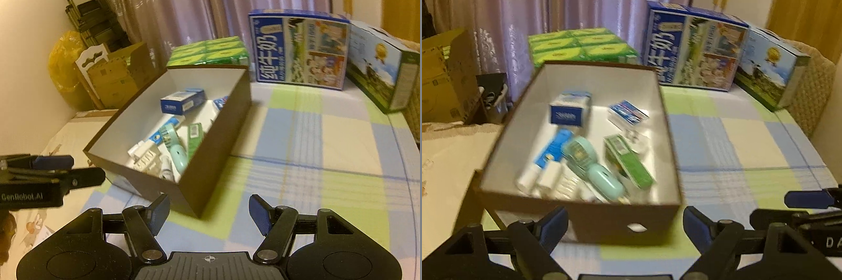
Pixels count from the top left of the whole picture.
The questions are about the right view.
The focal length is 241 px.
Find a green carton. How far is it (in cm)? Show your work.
Location: (629, 160)
Opposite edges: (618, 170), (637, 155)
Span in pixels = √((637 - 618)² + (170 - 155)²) = 24 px
Physical span ≈ 3.9 cm
Depth = focal length · physical span / span in pixels = 241 · 3.9 / 24 = 39.2 cm
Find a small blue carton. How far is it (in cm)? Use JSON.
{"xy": [569, 111], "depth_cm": 43.2}
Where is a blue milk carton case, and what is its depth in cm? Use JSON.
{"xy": [693, 46], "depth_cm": 57.4}
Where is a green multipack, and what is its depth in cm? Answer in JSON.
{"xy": [582, 42], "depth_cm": 60.7}
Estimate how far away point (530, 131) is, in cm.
43.6
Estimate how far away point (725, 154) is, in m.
0.49
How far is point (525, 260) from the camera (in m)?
0.07
